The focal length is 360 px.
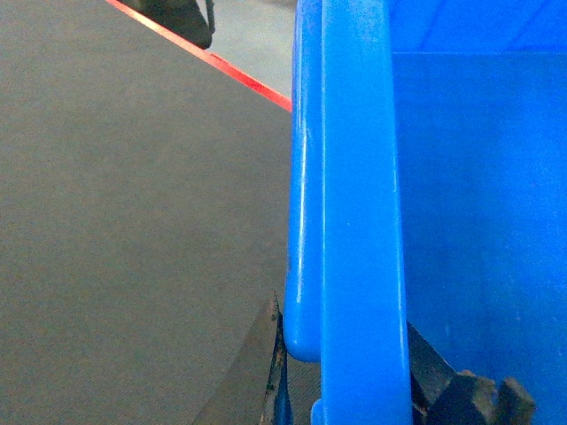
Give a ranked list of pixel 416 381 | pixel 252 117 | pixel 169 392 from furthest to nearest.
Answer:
pixel 252 117, pixel 169 392, pixel 416 381

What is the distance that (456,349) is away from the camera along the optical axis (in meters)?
0.215

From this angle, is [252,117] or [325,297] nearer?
[325,297]

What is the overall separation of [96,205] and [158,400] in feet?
0.851

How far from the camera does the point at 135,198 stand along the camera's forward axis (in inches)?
17.79

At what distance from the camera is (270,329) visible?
82 millimetres

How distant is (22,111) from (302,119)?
27.69 inches

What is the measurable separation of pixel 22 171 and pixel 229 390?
0.543 metres

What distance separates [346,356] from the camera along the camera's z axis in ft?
0.205

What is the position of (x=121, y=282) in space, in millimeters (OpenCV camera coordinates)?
(-174, 63, 367)

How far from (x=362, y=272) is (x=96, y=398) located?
0.313 m

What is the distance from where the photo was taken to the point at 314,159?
70mm

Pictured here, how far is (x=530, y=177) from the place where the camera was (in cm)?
24.6

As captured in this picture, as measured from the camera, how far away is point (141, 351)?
0.322m

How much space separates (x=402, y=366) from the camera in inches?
2.42

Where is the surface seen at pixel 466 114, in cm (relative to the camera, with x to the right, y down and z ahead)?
(12.7, -7.7, 25.9)

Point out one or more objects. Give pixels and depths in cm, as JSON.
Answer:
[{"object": "dark grey matte floor", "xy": [134, 221], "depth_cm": 42.3}]

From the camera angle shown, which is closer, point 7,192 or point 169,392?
point 169,392
